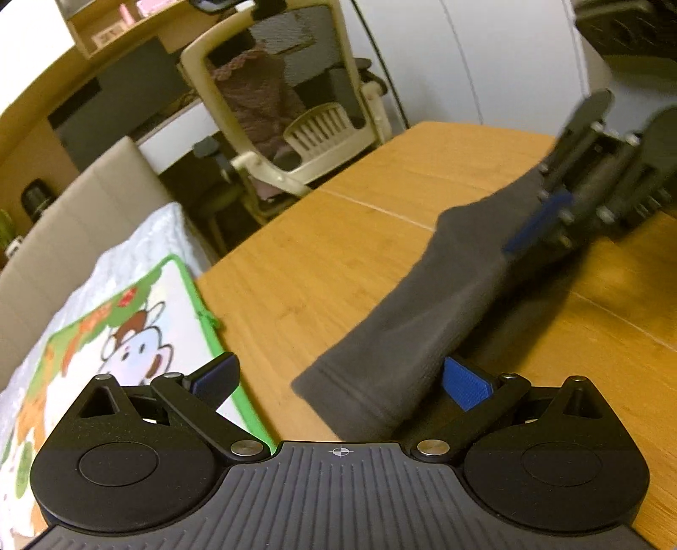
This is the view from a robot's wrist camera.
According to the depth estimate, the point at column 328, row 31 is 662mm from the camera.
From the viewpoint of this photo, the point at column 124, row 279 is 650mm away.
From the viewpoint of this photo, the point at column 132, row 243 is 879mm away.
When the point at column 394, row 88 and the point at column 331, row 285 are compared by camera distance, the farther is the point at column 394, row 88.
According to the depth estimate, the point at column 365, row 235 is 347mm from the camera.
